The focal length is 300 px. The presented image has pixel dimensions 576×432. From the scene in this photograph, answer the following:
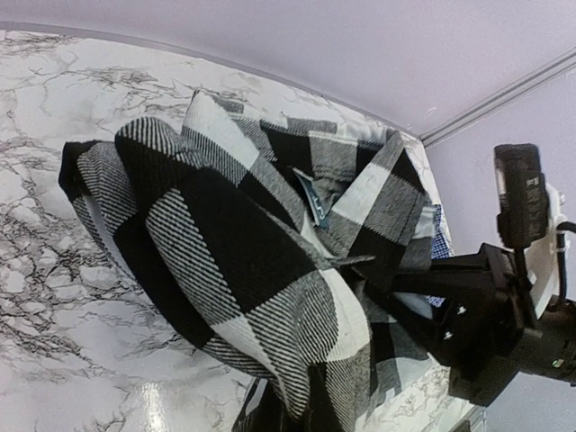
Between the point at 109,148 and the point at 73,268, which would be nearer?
the point at 109,148

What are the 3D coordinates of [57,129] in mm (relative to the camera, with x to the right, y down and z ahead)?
(-270, -106, 263)

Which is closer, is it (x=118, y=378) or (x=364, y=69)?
(x=118, y=378)

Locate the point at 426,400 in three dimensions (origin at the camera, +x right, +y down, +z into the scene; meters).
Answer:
(0.244, 0.330, 0.458)

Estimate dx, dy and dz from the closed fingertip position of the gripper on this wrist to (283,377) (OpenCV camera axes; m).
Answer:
(-0.003, -0.013, -0.021)

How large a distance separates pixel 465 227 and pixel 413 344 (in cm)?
61.7

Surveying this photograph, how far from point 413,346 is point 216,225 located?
0.196 meters

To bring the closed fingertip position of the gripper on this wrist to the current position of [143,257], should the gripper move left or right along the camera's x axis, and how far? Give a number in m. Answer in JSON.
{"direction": "left", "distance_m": 0.042}

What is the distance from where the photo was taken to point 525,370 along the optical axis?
13.9cm

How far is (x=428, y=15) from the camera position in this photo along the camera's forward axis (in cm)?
39.9

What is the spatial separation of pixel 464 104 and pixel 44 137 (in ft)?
2.790

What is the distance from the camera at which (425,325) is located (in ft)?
0.580

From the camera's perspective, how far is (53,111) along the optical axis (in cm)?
26.4

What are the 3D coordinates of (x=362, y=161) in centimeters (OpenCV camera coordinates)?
(4.3, -3.8, 18.6)

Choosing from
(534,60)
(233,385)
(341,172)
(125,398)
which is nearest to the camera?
(341,172)

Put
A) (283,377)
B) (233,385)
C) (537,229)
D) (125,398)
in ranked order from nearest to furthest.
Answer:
(283,377) < (537,229) < (125,398) < (233,385)

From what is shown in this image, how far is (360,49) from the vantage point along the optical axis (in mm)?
478

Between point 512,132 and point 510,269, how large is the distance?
2.132 feet

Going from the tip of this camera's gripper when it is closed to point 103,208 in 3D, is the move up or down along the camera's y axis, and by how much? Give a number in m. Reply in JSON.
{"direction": "up", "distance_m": 0.057}

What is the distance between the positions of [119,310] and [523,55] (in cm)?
85.1

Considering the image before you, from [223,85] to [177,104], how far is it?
0.293ft

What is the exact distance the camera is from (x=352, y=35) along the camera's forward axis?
1.454 feet

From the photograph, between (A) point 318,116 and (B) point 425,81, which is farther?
(B) point 425,81

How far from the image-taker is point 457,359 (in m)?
0.160

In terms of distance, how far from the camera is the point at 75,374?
20.8 centimetres

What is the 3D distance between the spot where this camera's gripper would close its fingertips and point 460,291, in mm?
113

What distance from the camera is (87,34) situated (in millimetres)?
311
